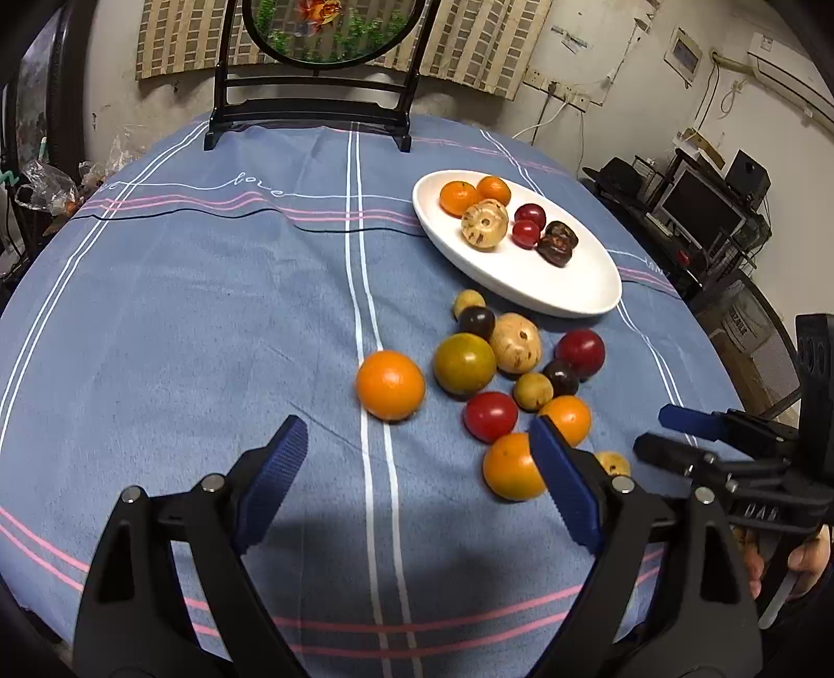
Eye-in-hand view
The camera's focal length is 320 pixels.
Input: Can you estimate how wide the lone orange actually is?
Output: 0.039 meters or so.
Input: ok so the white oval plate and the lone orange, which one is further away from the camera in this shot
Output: The white oval plate sits farther back.
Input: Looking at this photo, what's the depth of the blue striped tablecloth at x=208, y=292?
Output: 0.203 meters, roughly.
